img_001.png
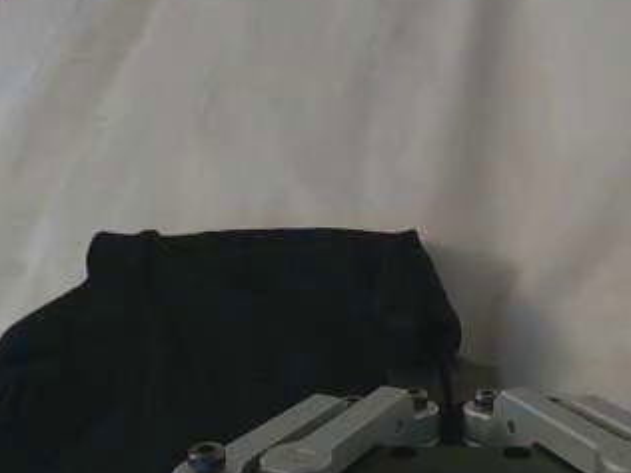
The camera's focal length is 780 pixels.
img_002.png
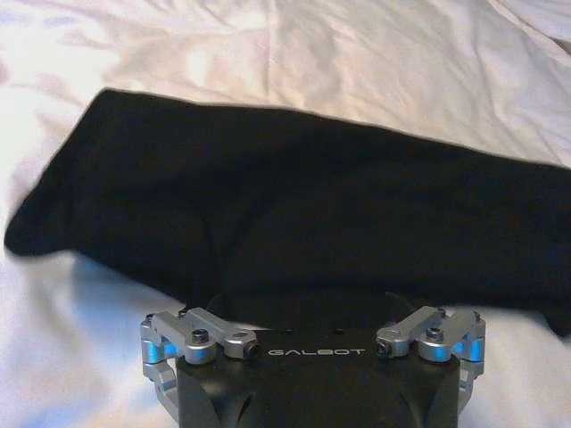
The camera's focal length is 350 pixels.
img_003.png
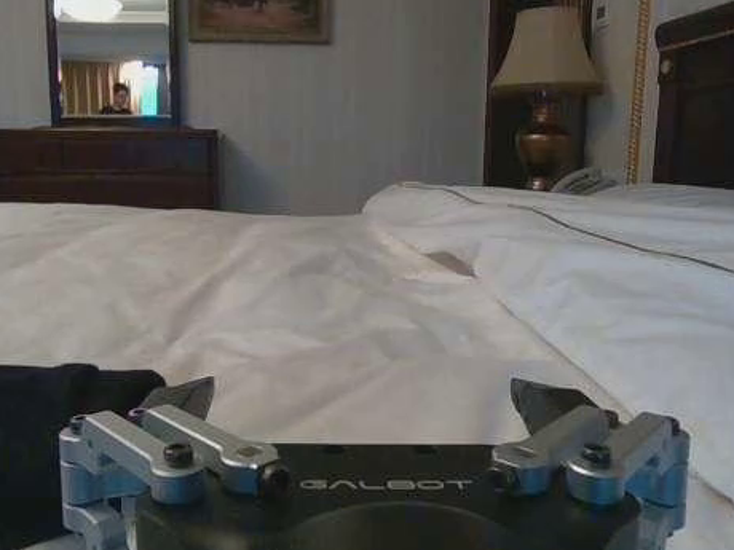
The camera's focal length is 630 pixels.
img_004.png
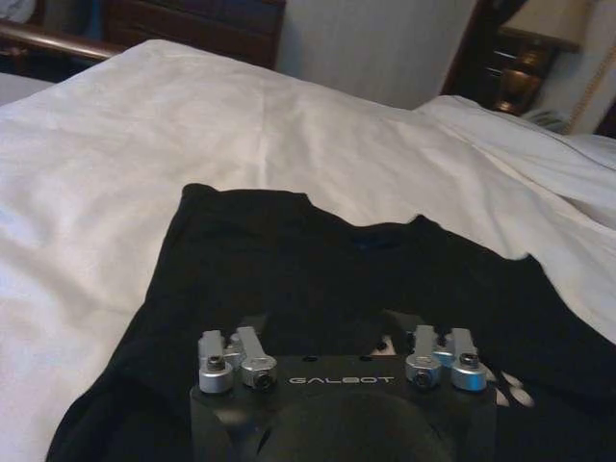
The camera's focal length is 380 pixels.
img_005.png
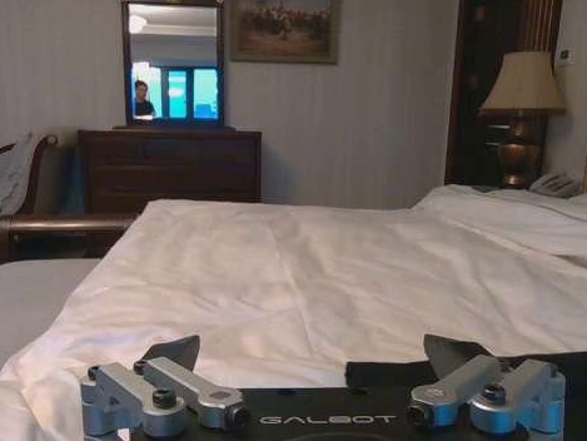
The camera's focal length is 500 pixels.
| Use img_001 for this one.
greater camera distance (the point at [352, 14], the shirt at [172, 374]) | The point at [352, 14]. |
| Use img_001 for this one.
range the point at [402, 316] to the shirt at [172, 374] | 8.7cm. |
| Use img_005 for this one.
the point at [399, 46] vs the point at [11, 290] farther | The point at [399, 46]. |
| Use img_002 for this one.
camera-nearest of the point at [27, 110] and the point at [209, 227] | The point at [209, 227]. |
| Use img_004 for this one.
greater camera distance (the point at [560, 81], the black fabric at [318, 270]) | The point at [560, 81]. |
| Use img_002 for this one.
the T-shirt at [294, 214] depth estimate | 25.1cm. |
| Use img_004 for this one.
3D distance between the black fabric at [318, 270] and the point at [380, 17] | 332.6cm. |
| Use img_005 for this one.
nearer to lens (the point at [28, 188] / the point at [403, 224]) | The point at [403, 224]. |
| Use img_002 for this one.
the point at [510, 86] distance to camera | 55.9cm. |
